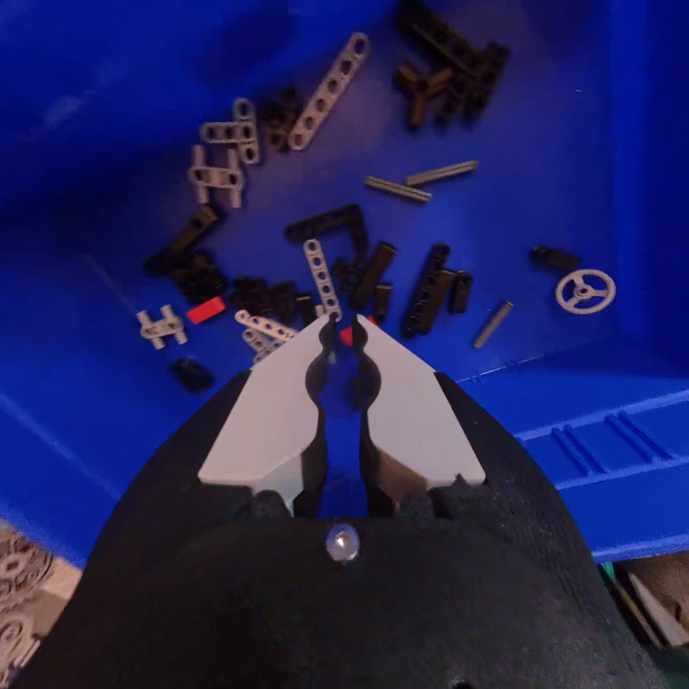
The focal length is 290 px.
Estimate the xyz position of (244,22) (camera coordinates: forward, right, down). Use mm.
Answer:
(90, -31, -100)

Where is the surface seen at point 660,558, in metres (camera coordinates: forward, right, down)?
(1.426, 1.561, 1.058)

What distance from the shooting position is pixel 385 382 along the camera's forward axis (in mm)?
92

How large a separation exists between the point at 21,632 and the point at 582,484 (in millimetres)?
267

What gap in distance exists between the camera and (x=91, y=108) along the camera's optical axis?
3.80 inches

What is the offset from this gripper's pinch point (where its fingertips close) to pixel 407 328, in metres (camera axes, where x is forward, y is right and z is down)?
(0.013, 0.036, 0.005)

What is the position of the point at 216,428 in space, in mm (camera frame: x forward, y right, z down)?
(75, -33, 22)

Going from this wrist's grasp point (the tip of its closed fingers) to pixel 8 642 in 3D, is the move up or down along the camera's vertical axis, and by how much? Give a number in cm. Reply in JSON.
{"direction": "down", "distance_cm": 15.3}

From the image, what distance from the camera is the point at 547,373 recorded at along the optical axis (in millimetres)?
164

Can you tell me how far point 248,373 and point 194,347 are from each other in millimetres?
112

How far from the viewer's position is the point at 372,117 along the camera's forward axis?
0.414ft

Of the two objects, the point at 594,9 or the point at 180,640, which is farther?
the point at 594,9

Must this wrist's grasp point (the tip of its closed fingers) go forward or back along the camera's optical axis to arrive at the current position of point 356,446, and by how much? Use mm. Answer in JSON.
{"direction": "forward", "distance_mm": 36}

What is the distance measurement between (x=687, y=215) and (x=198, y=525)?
195mm

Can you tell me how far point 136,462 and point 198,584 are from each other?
0.140 meters

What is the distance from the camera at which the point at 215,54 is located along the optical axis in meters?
0.096

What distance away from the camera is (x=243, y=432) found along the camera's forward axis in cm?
7.5

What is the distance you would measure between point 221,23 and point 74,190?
0.340 ft

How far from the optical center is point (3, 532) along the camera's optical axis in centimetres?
14.0

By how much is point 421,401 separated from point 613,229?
143 millimetres

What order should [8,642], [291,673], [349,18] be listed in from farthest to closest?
[8,642], [349,18], [291,673]

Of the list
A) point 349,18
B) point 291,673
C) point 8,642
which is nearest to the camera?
point 291,673

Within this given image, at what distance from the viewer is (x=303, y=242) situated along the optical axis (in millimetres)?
152

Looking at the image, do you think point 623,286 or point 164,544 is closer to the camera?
point 164,544

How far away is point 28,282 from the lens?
5.17 inches

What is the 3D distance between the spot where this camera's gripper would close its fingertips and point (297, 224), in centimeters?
5.2

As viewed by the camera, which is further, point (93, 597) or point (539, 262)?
point (539, 262)
